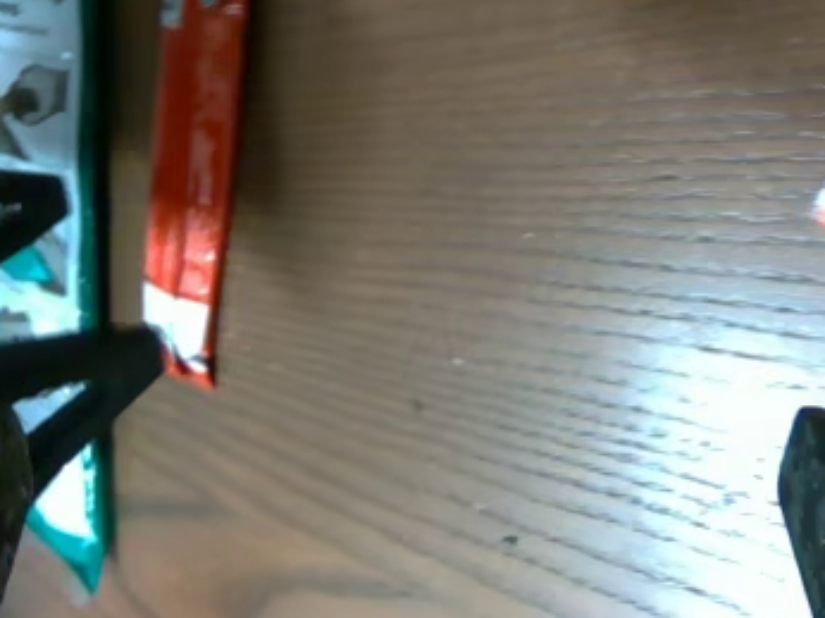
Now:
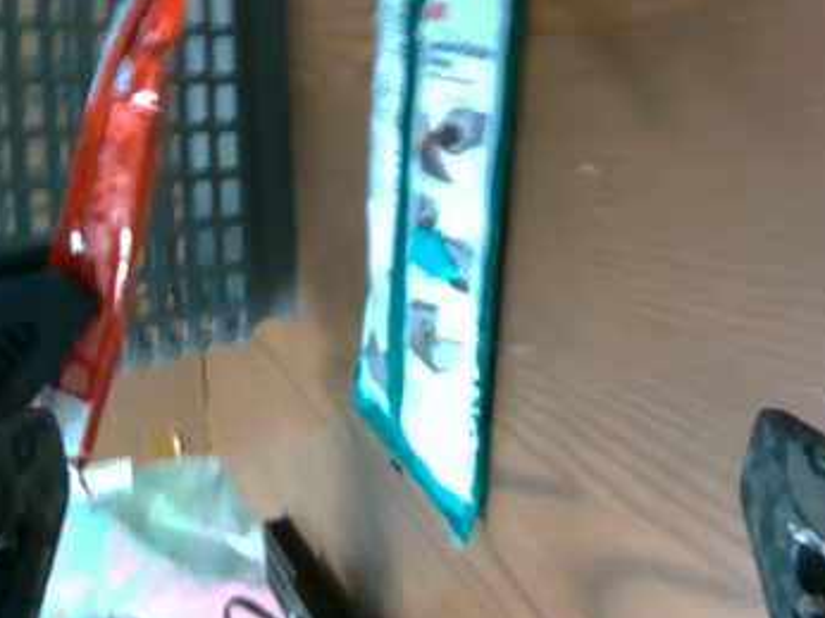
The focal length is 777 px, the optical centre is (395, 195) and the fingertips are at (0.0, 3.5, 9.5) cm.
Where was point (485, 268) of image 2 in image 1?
[83, 262]
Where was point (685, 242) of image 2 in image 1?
[312, 210]
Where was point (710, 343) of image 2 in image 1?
[348, 323]
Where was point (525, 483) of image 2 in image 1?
[157, 507]
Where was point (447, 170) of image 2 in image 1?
[23, 145]
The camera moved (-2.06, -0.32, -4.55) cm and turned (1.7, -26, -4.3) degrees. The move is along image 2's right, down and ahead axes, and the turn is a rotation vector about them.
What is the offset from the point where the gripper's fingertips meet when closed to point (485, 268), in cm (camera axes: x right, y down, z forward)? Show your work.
In image 1: (83, 262)
Lens distortion: small
With the camera's turn undone = (83, 262) rotated by (-1.7, 26, 4.3) degrees = (446, 271)
Disparity in x = 446 - 485 = -39 px
Pixels from centre = 446 - 395 = 51 px
Depth = (focal length * move right - pixels from centre * move ahead) / disparity = (777 * (-2.06) - 51 * (-4.55)) / (-39) = (-1600.62 - (-232.05)) / (-39) = -1368.57 / (-39) = 35.1 cm
Right of the camera = (x - centre x) * depth / focal length = (485 - 395) * 35.1 / 777 = 4.1 cm
Down from the camera = (y - centre y) * depth / focal length = (268 - 195) * 35.1 / 777 = 3.3 cm
Offset = (right, down, depth) - fingertips = (4.1, 3.3, 35.1) - (0.0, 3.5, 9.5) = (4.1, -0.2, 25.6) cm
If I closed now, would that point be between the fingertips? no
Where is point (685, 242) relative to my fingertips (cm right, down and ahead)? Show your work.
In image 1: (312, 210)
Lens distortion: small, but there's too little parallax to triangulate reliably
Estimated depth ~ 24.8 cm
Right of the camera = (x - centre x) * depth / focal length = (685 - 395) * 24.8 / 777 = 9.3 cm
Down from the camera = (y - centre y) * depth / focal length = (242 - 195) * 24.8 / 777 = 1.5 cm
Offset = (right, down, depth) - fingertips = (9.3, 1.5, 24.8) - (0.0, 3.5, 9.5) = (9.3, -2.0, 15.3) cm
If I closed now, would that point be between the fingertips? no
